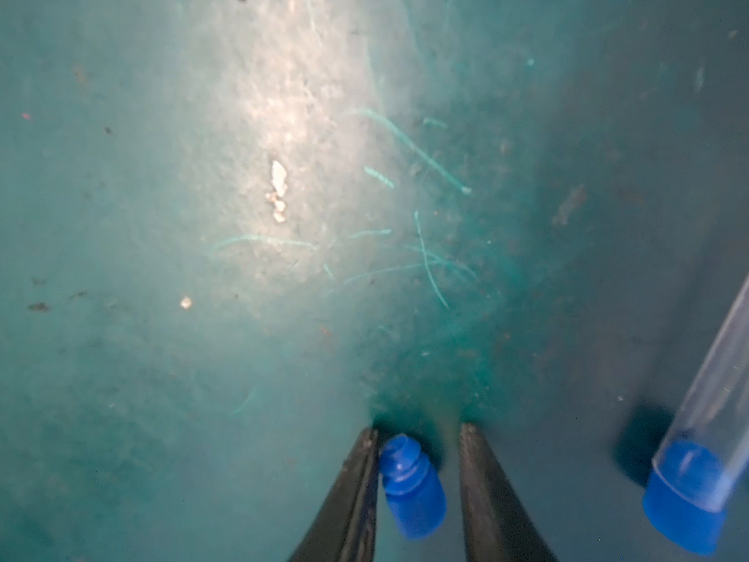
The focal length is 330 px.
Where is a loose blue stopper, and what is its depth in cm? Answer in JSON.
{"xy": [412, 490], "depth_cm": 8.9}
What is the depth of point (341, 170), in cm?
8.0
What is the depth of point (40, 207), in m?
0.09
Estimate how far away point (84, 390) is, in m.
0.10
